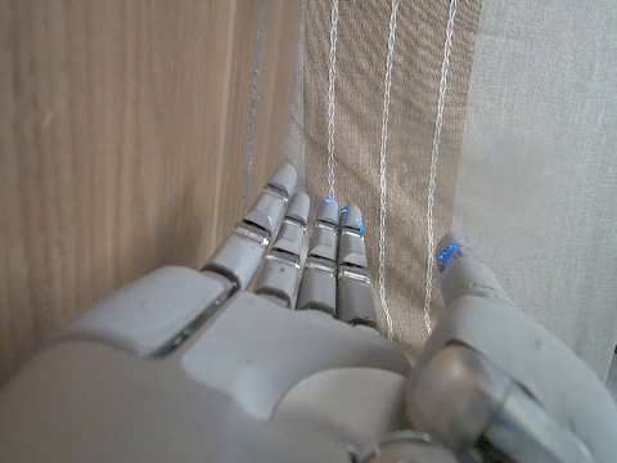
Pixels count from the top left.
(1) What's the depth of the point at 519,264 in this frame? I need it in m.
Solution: 0.569 m
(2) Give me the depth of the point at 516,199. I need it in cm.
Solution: 54.5 cm
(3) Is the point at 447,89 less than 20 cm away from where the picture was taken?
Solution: no
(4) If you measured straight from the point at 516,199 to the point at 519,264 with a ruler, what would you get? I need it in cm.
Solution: 13.2 cm
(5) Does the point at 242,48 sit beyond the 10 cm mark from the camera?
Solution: yes
